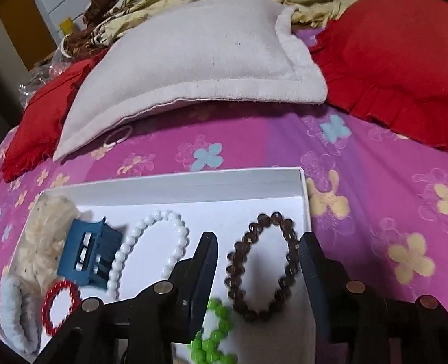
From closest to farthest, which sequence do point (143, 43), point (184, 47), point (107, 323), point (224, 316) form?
point (107, 323), point (224, 316), point (184, 47), point (143, 43)

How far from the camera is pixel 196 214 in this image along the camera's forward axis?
0.722 ft

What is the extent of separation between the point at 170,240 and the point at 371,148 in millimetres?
200

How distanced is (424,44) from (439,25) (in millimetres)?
46

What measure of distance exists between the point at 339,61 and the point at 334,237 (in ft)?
0.718

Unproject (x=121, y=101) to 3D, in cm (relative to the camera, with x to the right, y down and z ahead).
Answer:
(-13.6, -10.2, 29.5)

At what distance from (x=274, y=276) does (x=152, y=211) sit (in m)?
0.134

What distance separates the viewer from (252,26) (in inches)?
10.40

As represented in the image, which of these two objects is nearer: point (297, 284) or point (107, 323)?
point (107, 323)

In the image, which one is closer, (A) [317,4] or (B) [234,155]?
(B) [234,155]

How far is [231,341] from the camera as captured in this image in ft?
0.471

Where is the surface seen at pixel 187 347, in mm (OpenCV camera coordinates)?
(-30, 117, 149)

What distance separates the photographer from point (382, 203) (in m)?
0.168

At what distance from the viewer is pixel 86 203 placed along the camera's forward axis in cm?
27.4

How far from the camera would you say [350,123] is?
8.94 inches

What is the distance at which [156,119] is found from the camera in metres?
0.347

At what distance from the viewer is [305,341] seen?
0.419ft
